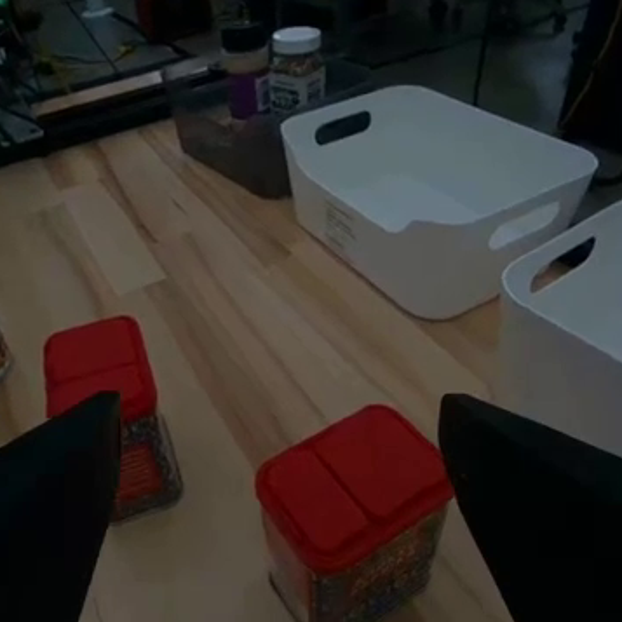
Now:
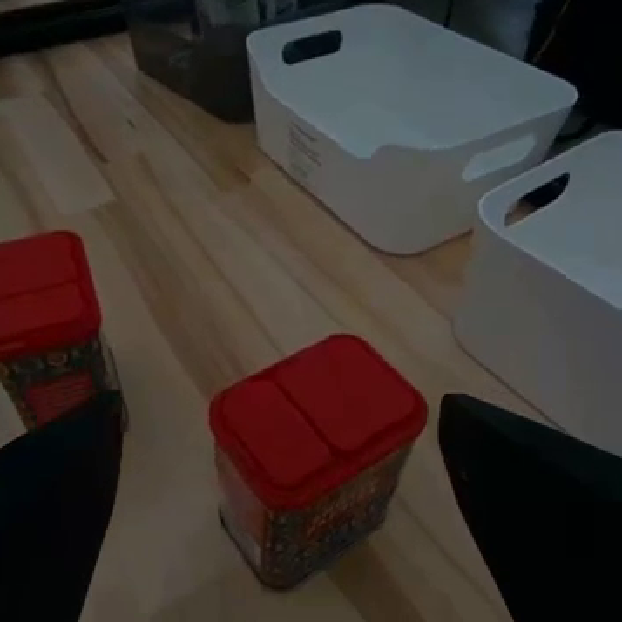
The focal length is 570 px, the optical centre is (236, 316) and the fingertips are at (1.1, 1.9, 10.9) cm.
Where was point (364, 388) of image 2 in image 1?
[397, 457]
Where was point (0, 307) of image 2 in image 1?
[69, 388]
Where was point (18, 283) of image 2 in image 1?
[84, 365]
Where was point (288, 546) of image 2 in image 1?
[333, 607]
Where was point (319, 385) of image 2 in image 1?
[355, 454]
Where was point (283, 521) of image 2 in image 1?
[326, 583]
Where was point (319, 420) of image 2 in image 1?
[355, 487]
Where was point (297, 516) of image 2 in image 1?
[339, 578]
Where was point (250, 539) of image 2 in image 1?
[299, 602]
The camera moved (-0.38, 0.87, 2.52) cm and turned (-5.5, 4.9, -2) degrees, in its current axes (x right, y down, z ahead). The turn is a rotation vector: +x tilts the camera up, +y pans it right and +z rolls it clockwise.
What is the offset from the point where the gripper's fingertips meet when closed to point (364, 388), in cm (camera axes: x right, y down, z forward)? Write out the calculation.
In image 1: (397, 457)
Lens distortion: small
Without the rotation = (397, 457) rotated by (5.5, -4.9, 2) degrees = (339, 402)
Parallax in x = 339 - 364 = -25 px
Pixels from centre = 339 - 236 = 103 px
Depth = (focal length × move right - pixels from centre × move ahead) / parallax = (570 × (-0.38) - 103 × 2.52) / (-25) = (-216.6 - 259.56) / (-25) = -476.16 / (-25) = 19.0 cm
Right of the camera = (x - centre x) × depth / focal length = (364 - 236) × 19.0 / 570 = 4.3 cm
Down from the camera = (y - centre y) × depth / focal length = (388 - 316) × 19.0 / 570 = 2.4 cm
From the fingertips = (right, down, depth) - fingertips = (4.3, 2.4, 19.0) - (1.1, 1.9, 10.9) = (3.2, 0.5, 8.1) cm
Between the fingers? no
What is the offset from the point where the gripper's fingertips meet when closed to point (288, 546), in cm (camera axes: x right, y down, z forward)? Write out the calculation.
In image 1: (333, 607)
Lens distortion: small
Without the rotation = (333, 607) rotated by (5.5, -4.9, 2) degrees = (272, 541)
Parallax in x = 272 - 288 = -16 px
Pixels from centre = 272 - 236 = 36 px
Depth = (focal length × move right - pixels from centre × move ahead) / parallax = (570 × (-0.38) - 36 × 2.52) / (-16) = (-216.6 - 90.72) / (-16) = -307.32 / (-16) = 19.2 cm
Right of the camera = (x - centre x) × depth / focal length = (288 - 236) × 19.2 / 570 = 1.8 cm
Down from the camera = (y - centre y) × depth / focal length = (546 - 316) × 19.2 / 570 = 7.7 cm
From the fingertips = (right, down, depth) - fingertips = (1.8, 7.7, 19.2) - (1.1, 1.9, 10.9) = (0.7, 5.8, 8.3) cm
Between the fingers? no
